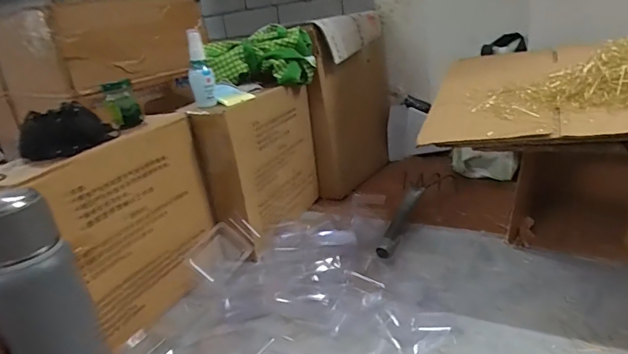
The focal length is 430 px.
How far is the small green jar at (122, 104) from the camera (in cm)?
62.1
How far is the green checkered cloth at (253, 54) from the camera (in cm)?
81.8
